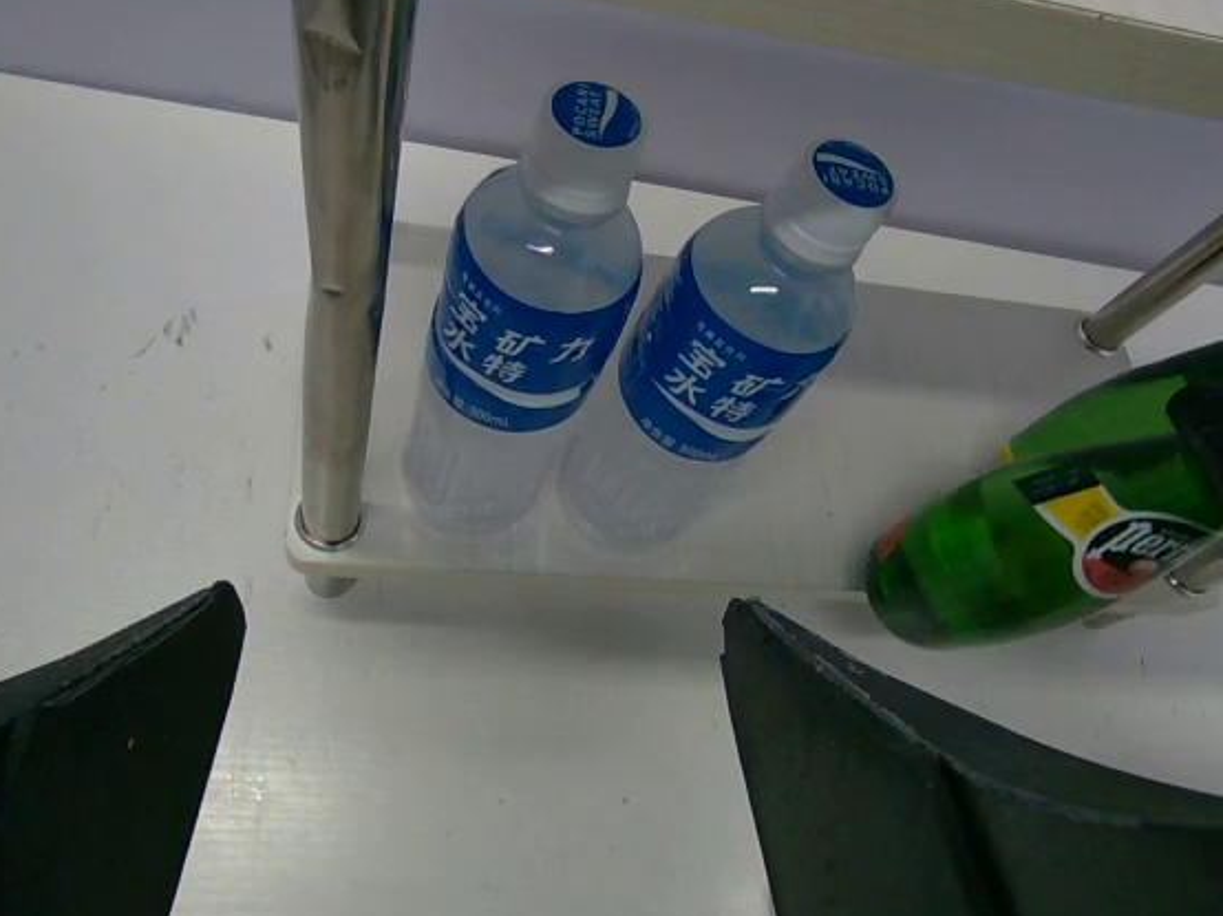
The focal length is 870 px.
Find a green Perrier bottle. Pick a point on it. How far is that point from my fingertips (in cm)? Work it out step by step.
Where the fingertips would meet: at (478, 614), depth ~ 14.9 cm
Green Perrier bottle: at (1025, 550), depth ~ 34.7 cm
Ahead = object depth - fingertip depth = 34.7 - 14.9 = 19.8 cm
Right of the fingertips ~ 21.3 cm
Down from the fingertips ~ -0.2 cm
Straight-line distance = sqrt(ahead**2 + right**2 + down**2) = sqrt(19.8**2 + 21.3**2 + (-0.2)**2) = 29.1 cm
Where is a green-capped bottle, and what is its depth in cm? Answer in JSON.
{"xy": [1118, 411], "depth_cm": 36.6}
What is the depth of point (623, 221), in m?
0.26
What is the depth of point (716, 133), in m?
0.57
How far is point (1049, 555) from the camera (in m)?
0.34
